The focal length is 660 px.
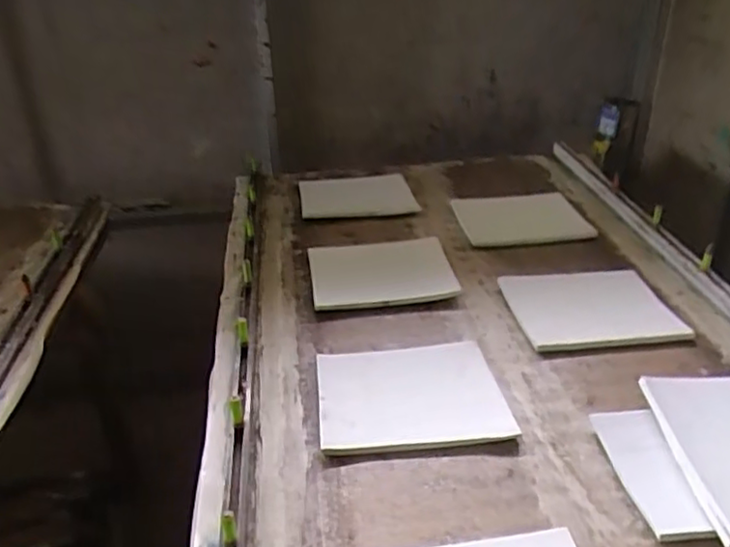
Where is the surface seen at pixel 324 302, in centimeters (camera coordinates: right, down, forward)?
(-6.6, 4.8, 109.6)

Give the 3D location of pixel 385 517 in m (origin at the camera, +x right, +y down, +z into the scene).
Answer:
(0.024, 0.284, 0.761)

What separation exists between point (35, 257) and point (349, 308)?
653mm

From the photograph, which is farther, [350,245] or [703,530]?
[350,245]

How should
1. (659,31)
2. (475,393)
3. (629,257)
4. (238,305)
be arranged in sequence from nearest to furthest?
(475,393), (238,305), (629,257), (659,31)

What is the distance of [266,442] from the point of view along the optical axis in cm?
87.3

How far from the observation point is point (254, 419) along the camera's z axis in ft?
2.985

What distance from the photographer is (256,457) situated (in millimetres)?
849

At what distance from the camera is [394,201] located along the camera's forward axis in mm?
1404

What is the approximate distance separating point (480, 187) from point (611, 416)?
2.185 feet

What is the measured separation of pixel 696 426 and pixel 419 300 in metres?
0.463

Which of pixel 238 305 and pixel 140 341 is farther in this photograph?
pixel 140 341

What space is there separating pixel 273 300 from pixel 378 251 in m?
0.221

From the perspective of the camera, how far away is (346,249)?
1249 millimetres

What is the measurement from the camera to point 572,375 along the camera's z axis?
962 millimetres

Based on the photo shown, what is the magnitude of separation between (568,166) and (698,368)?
0.763 metres

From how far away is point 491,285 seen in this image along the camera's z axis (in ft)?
3.782

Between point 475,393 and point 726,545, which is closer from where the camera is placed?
point 726,545

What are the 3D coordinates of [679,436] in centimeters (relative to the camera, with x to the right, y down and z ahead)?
(40.5, 21.0, 83.4)

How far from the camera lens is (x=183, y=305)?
1.825 meters

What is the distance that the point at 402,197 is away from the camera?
55.57 inches

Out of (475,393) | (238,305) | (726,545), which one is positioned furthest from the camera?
(238,305)

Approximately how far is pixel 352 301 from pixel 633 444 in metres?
0.483
